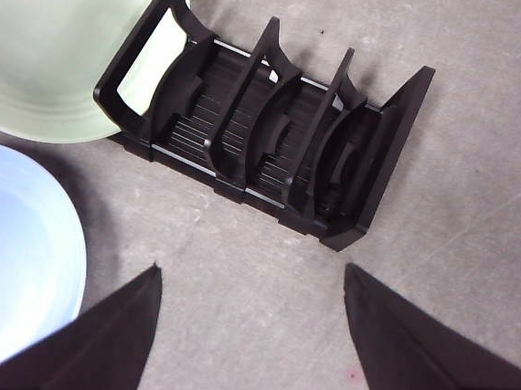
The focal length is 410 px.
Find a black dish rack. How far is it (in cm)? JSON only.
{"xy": [324, 184], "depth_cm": 30.2}
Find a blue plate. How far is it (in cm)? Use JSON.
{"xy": [17, 240], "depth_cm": 30.1}
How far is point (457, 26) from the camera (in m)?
0.362
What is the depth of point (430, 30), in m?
0.361
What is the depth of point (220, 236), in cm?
30.7
